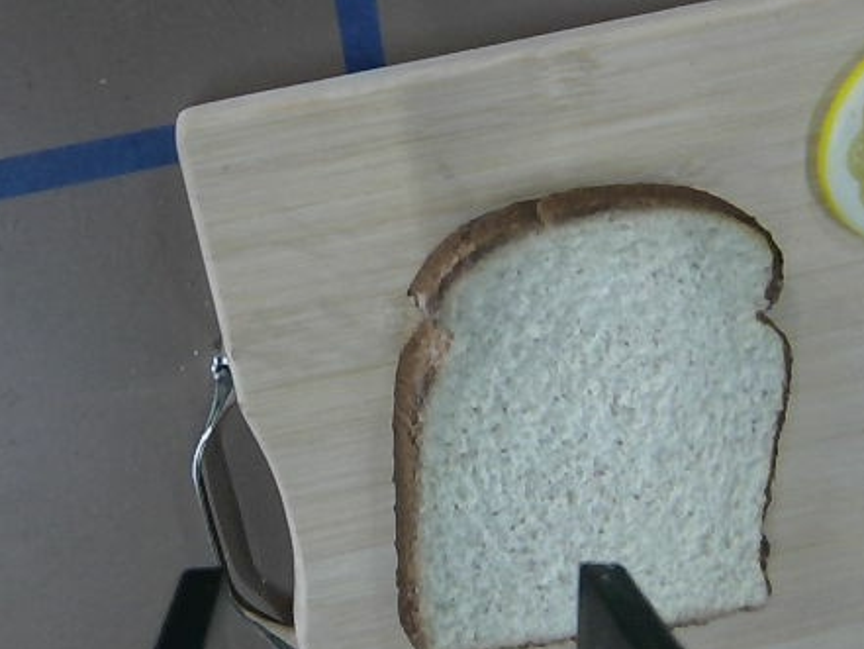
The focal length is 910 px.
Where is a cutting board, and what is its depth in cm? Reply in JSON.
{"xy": [326, 185], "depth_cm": 22.1}
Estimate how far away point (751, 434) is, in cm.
24.6
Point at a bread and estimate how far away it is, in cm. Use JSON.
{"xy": [592, 381], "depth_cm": 23.6}
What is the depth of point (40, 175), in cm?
22.7
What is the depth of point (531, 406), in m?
0.238
